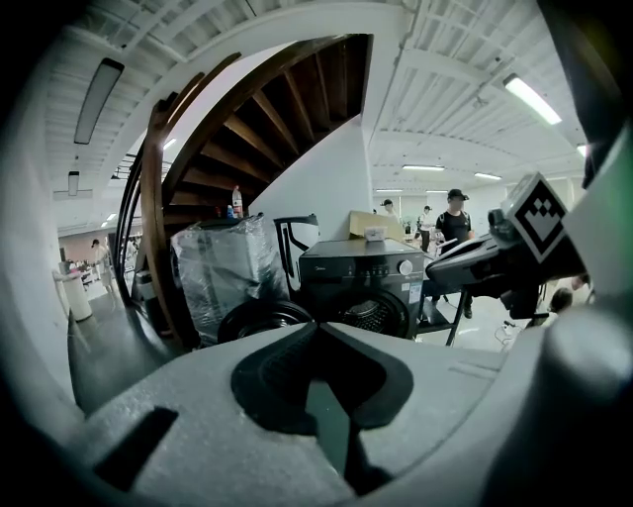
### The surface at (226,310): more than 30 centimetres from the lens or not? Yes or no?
Yes.

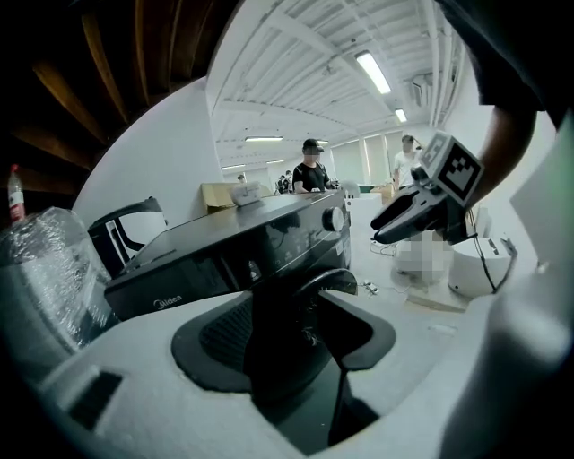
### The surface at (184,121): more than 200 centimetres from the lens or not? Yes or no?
No.

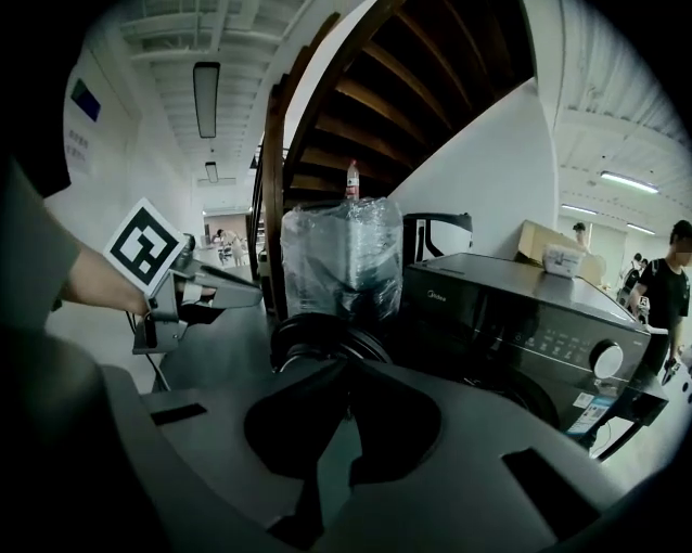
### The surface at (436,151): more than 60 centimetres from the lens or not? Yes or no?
Yes.

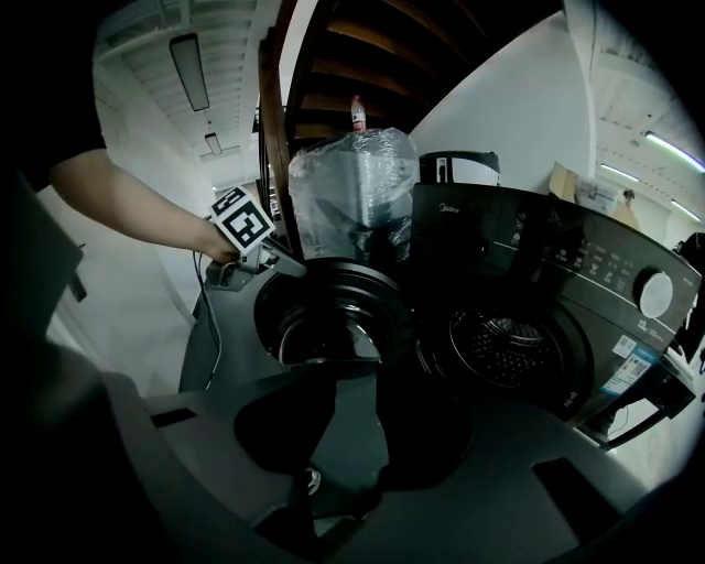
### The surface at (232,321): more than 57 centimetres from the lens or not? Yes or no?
Yes.

